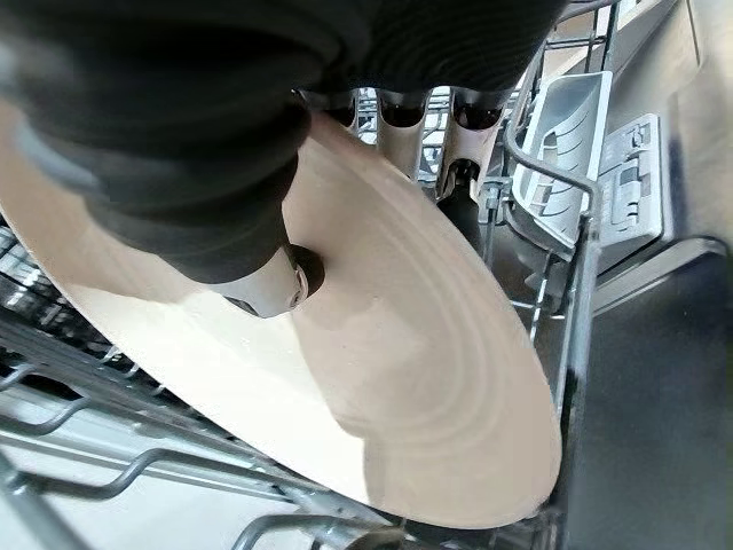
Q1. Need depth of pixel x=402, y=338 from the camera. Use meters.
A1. 0.122

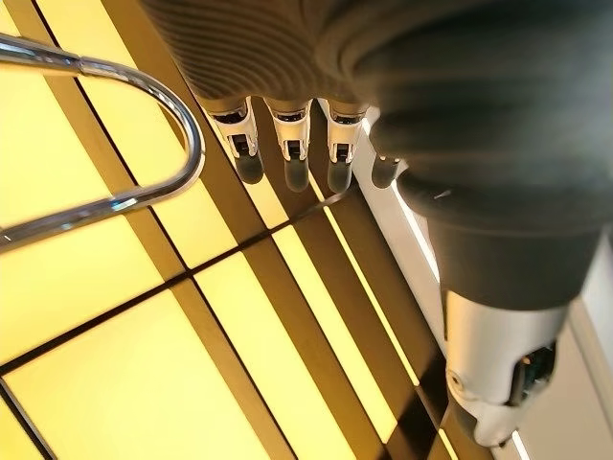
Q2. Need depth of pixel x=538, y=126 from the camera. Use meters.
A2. 0.046

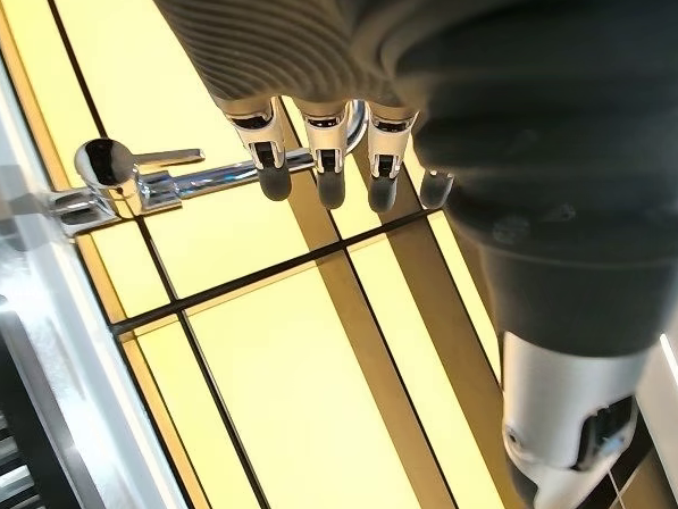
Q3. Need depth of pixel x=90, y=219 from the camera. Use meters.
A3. 0.315

